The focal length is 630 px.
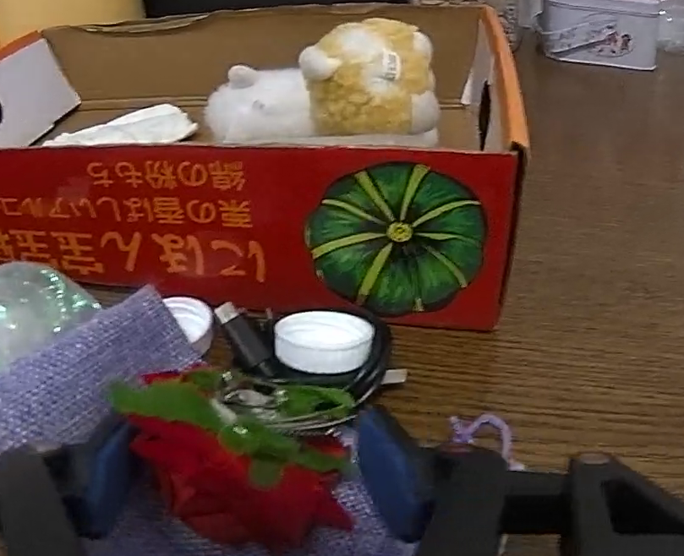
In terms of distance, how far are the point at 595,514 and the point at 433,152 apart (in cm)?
12.7

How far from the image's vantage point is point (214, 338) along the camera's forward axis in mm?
225

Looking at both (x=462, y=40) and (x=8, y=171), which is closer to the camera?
(x=8, y=171)

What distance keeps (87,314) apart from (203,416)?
7.0 centimetres

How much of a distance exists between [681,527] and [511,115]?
0.520ft

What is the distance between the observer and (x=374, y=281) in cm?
21.7

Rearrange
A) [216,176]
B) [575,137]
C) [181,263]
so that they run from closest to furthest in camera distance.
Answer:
1. [216,176]
2. [181,263]
3. [575,137]

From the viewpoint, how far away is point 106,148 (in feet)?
0.658

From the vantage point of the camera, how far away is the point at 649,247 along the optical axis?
26.8 centimetres

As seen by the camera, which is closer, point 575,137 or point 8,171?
point 8,171

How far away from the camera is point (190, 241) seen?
22.1 centimetres

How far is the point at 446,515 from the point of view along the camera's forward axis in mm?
77

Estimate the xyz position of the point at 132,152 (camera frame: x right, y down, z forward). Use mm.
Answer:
(-70, -42, 200)

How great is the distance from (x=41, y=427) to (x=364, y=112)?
177 mm

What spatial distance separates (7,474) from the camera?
3.09 inches

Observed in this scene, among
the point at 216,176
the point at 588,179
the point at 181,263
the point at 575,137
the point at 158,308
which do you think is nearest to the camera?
the point at 158,308

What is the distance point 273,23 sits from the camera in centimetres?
38.8

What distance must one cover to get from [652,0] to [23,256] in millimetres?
523

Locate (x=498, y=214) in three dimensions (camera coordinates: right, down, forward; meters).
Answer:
(0.049, -0.020, 0.192)

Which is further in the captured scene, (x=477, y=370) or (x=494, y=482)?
(x=477, y=370)

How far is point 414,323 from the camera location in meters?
0.225

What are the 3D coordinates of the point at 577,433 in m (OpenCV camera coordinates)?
(0.075, 0.048, 0.185)

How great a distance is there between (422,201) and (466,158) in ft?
0.067
